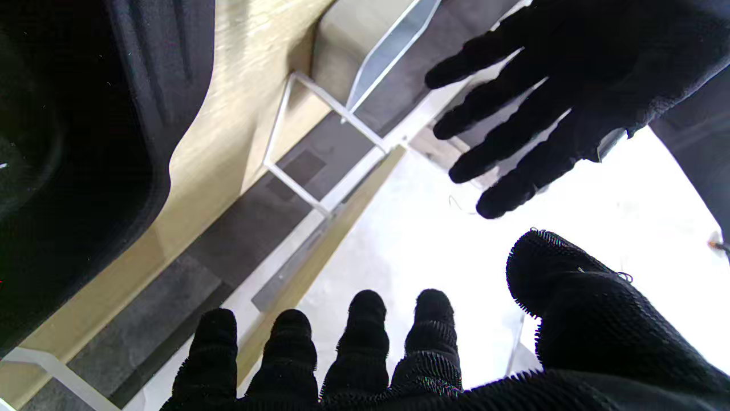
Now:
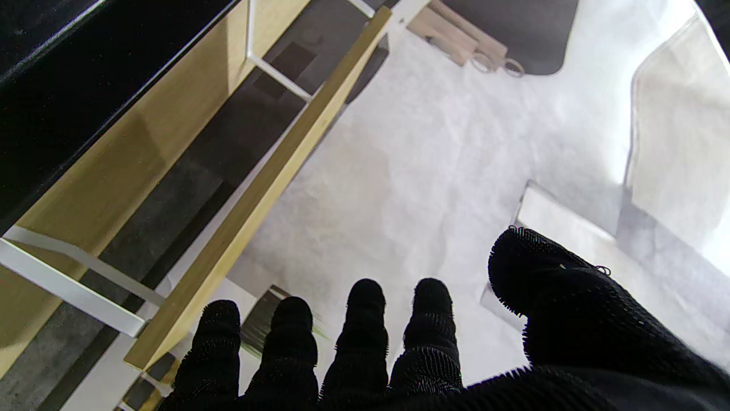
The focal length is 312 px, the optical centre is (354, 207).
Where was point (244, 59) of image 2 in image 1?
[261, 166]
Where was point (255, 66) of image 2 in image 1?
[268, 170]
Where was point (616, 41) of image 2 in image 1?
[594, 168]
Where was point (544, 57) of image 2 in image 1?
hidden
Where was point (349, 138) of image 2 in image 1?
[353, 244]
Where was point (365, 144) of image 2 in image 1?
[368, 251]
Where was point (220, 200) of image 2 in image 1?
[214, 302]
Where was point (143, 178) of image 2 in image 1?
[139, 277]
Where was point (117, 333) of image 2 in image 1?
out of view
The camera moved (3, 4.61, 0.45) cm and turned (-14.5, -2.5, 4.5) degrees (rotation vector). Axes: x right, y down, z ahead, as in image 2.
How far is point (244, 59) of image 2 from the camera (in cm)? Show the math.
In image 1: (261, 166)
Lens distortion: small
Corrected for the turn = (261, 166) rotated by (14.5, 2.5, -4.5) degrees = (264, 90)
Parallax in y = 90 - 59 = 31 px
Pixels from centre = 90 - 207 = -117 px
Depth = (focal length * move down - pixels from centre * move ahead) / parallax = (312 * 4.61 - (-117) * 0.45) / 31 = (1438.32 - (-52.65)) / 31 = 1490.97 / 31 = 48.1 cm
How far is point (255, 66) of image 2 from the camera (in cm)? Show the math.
In image 1: (268, 170)
Lens distortion: small
Corrected for the turn = (268, 170) rotated by (14.5, 2.5, -4.5) degrees = (272, 94)
Parallax in y = 94 - 66 = 28 px
Pixels from centre = 94 - 207 = -113 px
Depth = (focal length * move down - pixels from centre * move ahead) / parallax = (312 * 4.61 - (-113) * 0.45) / 28 = (1438.32 - (-50.85)) / 28 = 1489.17 / 28 = 53.2 cm
